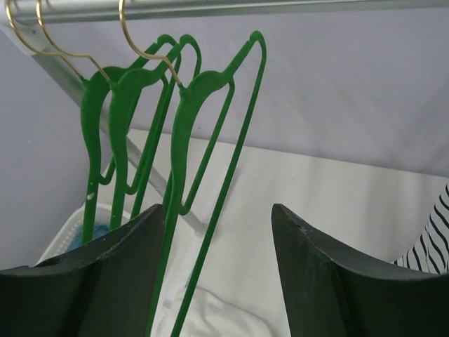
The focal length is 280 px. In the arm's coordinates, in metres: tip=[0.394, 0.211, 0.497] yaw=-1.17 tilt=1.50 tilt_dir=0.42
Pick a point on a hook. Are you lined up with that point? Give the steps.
Hook: at (12, 24)
Spot straight below the gripper: (281, 321)
Gap right in the image ≈ -0.143 m
Gap up in the image ≈ 0.139 m
Image right, in the arm's axes = (cos(yaw), sin(yaw)) = (cos(-1.17), sin(-1.17)) = (0.390, -0.921)
Image up, in the arm's axes = (-sin(yaw), cos(yaw)) = (0.921, 0.390)
Move = gap right · image right + gap up · image up = -0.143 · (0.390, -0.921) + 0.139 · (0.921, 0.390) = (0.072, 0.186) m
Goal = tip + move = (0.394, 0.211) + (0.072, 0.186) = (0.466, 0.397) m
Distance to move = √(0.072² + 0.186²) = 0.199 m
Lined up (within 0.02 m)? 0.199 ≥ 0.02, so no
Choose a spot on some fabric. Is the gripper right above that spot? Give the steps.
Fabric: at (428, 256)
Spot straight below the gripper: (281, 321)
Gap right in the image ≈ 0.245 m
Gap up in the image ≈ 0.069 m
Image right, in the arm's axes = (cos(yaw), sin(yaw)) = (cos(-1.17), sin(-1.17)) = (0.390, -0.921)
Image up, in the arm's axes = (-sin(yaw), cos(yaw)) = (0.921, 0.390)
Move = gap right · image right + gap up · image up = 0.245 · (0.390, -0.921) + 0.069 · (0.921, 0.390) = (0.159, -0.199) m
Goal = tip + move = (0.394, 0.211) + (0.159, -0.199) = (0.553, 0.012) m
Distance to move = √(0.159² + (-0.199)²) = 0.255 m
Lined up (within 0.02 m)? 0.255 ≥ 0.02, so no
